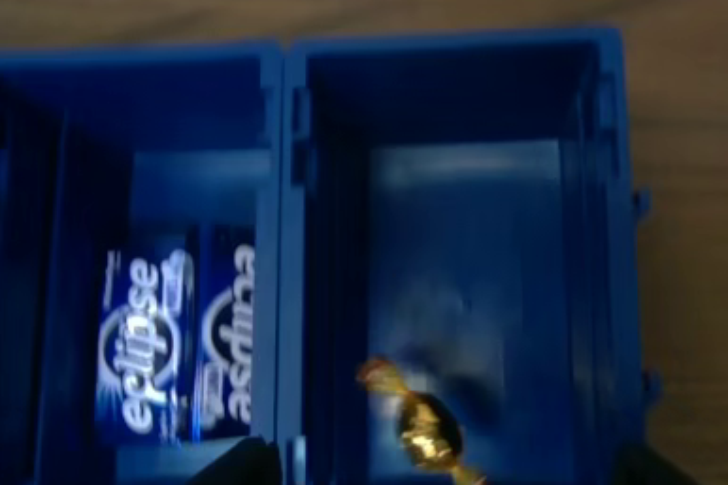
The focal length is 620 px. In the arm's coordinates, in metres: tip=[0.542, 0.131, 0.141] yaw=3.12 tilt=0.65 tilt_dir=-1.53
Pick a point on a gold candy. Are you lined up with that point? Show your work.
Gold candy: pixel (427, 431)
Going straight down, the gripper lands at: (473, 389)
Gap right in the picture: about -0.014 m
Gap up in the picture: about -0.011 m
Picture right, in the arm's axes = (cos(yaw), sin(yaw)) = (cos(3.12), sin(3.12)) = (-1.000, 0.022)
Picture up, in the arm's axes = (-sin(yaw), cos(yaw)) = (-0.022, -1.000)
Move = gap right * picture right + gap up * picture up = -0.014 * (-1.000, 0.022) + (-0.011) * (-0.022, -1.000) = (0.014, 0.011) m
New position = tip + move = (0.542, 0.131) + (0.014, 0.011) = (0.556, 0.142) m
Length of the move = sqrt(0.014^2 + 0.011^2) = 0.018 m
Lined up (within 0.02 m)? 0.018 < 0.02, so yes
